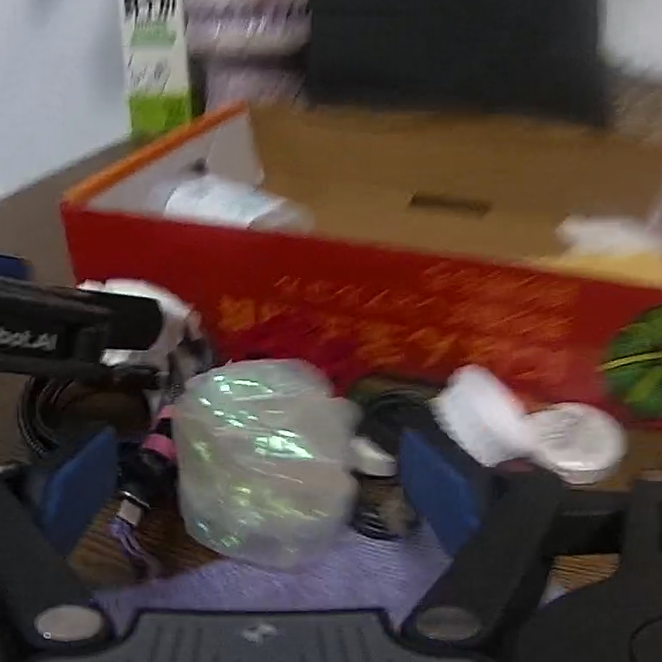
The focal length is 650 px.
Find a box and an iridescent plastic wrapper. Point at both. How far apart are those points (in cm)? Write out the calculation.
Box: pixel (431, 213), depth ≈ 45.2 cm
Iridescent plastic wrapper: pixel (267, 487), depth ≈ 18.0 cm
Gap across the image ≈ 16.1 cm
Depth gap = 45.2 − 18.0 = 27.2 cm
Total distance = √(gap across the image² + depth gap²) = √(16.1² + 27.2²) = 31.6 cm
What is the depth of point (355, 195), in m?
0.48
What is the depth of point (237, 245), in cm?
27.3
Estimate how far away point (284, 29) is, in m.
0.56
